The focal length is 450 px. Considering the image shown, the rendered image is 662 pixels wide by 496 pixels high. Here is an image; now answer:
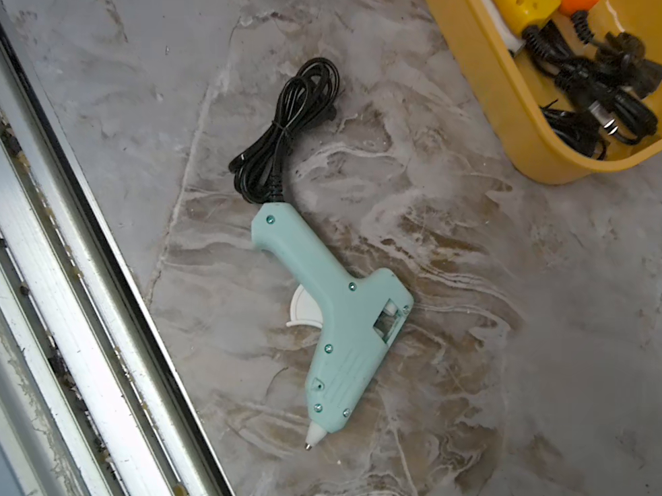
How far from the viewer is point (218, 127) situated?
31.6 cm

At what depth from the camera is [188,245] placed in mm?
301

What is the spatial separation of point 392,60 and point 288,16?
0.077 meters

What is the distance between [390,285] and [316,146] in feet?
0.344

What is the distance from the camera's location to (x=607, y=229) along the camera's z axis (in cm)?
32.7

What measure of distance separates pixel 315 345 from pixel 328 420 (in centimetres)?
4.8

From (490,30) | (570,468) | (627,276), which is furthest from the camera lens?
(627,276)

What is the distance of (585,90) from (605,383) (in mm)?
192

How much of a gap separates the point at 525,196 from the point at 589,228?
0.179ft

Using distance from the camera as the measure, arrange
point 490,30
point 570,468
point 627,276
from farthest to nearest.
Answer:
point 627,276
point 570,468
point 490,30

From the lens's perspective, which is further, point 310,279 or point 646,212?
point 646,212

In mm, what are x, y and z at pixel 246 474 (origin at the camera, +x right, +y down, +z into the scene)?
(-52, 133, 279)

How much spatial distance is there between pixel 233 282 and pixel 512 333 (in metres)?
0.195

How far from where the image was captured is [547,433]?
29.7cm

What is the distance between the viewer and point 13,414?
0.274 metres

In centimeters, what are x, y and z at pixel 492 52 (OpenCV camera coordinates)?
(10.0, -11.0, 28.0)

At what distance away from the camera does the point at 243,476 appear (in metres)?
0.278

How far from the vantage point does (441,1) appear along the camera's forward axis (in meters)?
0.313

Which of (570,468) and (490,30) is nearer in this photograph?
(490,30)

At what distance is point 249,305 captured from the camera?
29.7cm

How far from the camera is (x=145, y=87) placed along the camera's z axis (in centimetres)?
31.6

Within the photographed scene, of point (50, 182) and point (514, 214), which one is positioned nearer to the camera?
point (50, 182)

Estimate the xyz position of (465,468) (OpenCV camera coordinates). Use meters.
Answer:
(0.091, 0.139, 0.289)
